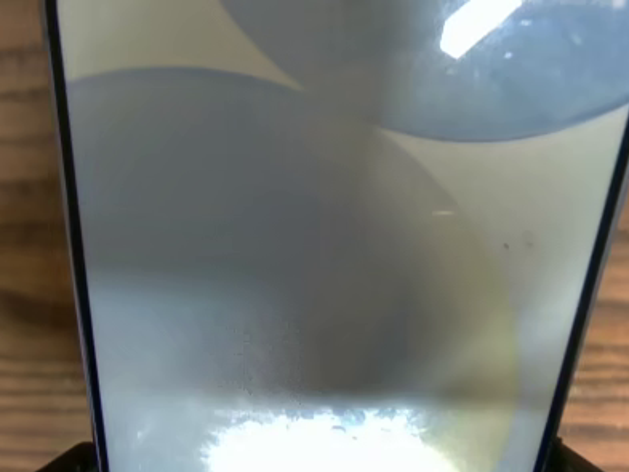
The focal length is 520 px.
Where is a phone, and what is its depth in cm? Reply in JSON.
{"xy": [348, 159], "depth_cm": 6.8}
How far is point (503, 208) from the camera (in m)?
0.070
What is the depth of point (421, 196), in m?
0.069
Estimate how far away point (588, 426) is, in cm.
11.1
